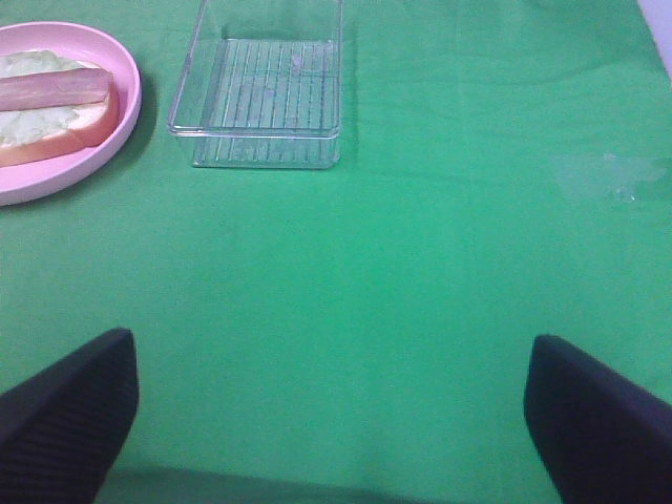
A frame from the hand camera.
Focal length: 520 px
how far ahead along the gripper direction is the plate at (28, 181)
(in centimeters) around 30.7 centimeters
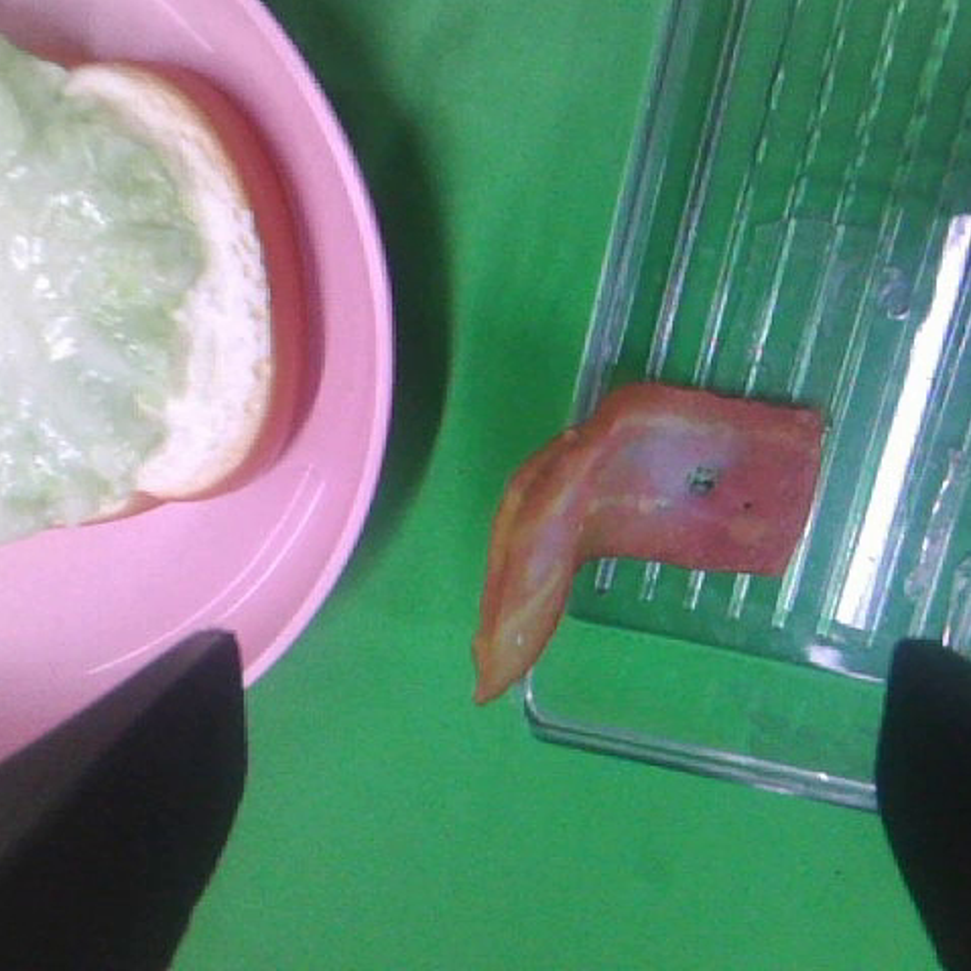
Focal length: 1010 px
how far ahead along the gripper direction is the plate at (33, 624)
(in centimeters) around 11.6 centimeters
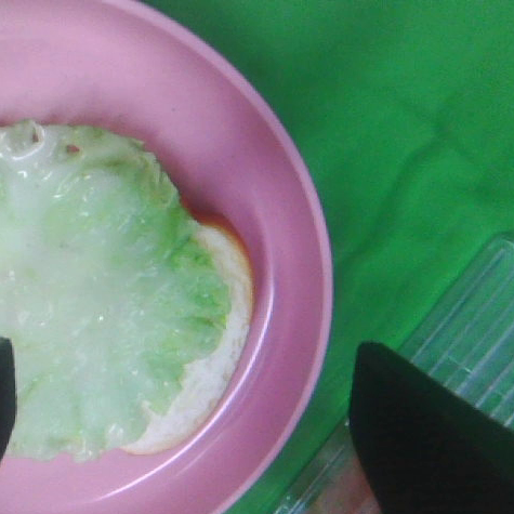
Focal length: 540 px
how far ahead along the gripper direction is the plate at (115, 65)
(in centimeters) around 7.6 centimeters
